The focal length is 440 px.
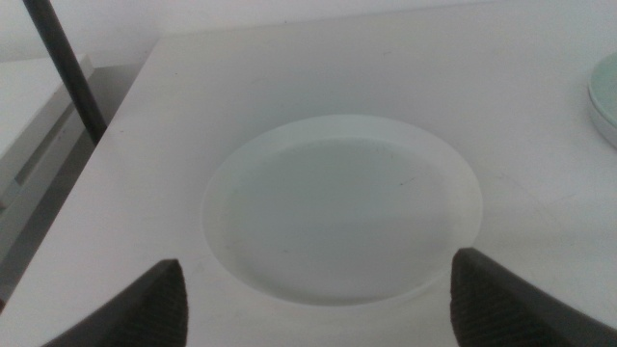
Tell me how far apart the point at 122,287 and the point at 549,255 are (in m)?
0.259

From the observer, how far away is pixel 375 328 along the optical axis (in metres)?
0.234

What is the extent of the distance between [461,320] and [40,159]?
18.86 inches

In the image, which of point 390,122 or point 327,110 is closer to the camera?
point 390,122

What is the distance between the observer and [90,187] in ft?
1.181

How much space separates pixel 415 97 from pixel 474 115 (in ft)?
0.196

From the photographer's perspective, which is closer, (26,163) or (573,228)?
(573,228)

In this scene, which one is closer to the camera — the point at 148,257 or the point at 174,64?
the point at 148,257

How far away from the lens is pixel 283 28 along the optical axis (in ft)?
1.964

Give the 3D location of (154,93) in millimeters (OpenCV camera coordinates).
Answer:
(-169, -89, 484)

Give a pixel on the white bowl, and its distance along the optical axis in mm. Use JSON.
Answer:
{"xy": [342, 207], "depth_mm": 308}

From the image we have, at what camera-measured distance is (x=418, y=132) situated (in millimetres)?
345

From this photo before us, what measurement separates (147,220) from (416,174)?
202 mm

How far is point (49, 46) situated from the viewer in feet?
1.234

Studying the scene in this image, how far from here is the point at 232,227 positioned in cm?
30.2

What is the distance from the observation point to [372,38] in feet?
1.776

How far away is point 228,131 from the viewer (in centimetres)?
40.8

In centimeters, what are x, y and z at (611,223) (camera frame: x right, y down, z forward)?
(18.9, 3.1, 27.3)
